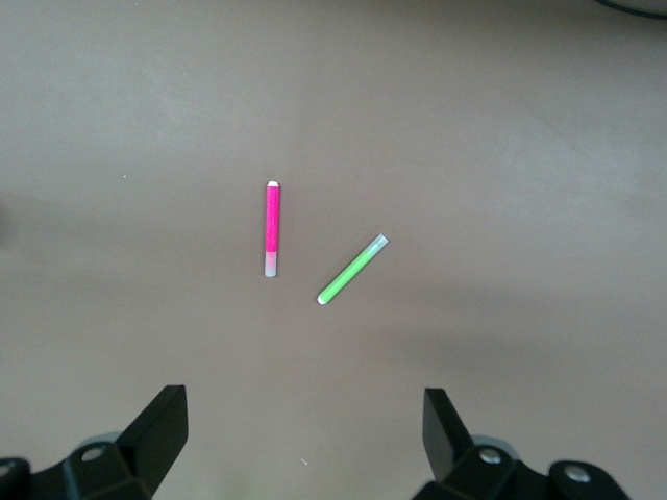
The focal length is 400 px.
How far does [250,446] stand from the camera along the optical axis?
0.63 m

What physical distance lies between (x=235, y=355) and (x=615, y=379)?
1.930ft

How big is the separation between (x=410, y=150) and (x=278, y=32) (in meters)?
0.23

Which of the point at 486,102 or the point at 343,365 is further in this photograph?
the point at 343,365

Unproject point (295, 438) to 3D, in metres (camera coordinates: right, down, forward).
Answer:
(-0.063, 0.291, 0.627)

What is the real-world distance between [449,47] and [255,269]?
40.1 cm

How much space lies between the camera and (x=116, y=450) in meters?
0.11

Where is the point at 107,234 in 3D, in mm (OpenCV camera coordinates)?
(-322, -24, 566)

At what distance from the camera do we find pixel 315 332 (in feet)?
1.96

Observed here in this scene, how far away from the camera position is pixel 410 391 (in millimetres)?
617

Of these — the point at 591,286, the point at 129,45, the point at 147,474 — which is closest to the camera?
the point at 147,474

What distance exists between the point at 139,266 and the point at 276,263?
0.20 metres

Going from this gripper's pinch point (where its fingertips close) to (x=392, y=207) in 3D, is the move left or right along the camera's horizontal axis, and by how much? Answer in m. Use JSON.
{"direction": "right", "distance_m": 0.090}

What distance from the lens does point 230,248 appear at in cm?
57.3

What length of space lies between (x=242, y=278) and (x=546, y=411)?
515 mm

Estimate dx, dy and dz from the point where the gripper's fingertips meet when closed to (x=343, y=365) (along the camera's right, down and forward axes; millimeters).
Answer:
(22, 111, 443)

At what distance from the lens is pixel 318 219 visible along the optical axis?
568mm

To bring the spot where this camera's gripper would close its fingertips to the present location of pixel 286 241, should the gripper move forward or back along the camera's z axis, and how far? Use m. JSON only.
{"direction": "forward", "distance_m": 0.409}

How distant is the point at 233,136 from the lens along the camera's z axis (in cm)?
54.6

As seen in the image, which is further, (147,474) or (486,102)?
(486,102)

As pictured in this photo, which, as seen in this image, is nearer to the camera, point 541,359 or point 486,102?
point 486,102

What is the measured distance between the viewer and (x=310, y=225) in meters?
0.57

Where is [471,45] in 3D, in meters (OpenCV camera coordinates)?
(0.180, -0.275, 0.533)

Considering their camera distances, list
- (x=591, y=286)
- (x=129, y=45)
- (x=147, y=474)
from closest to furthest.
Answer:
(x=147, y=474)
(x=129, y=45)
(x=591, y=286)

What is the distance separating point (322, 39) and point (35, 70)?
380mm

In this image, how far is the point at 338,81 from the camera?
0.54 metres

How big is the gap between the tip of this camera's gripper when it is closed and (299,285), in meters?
0.42
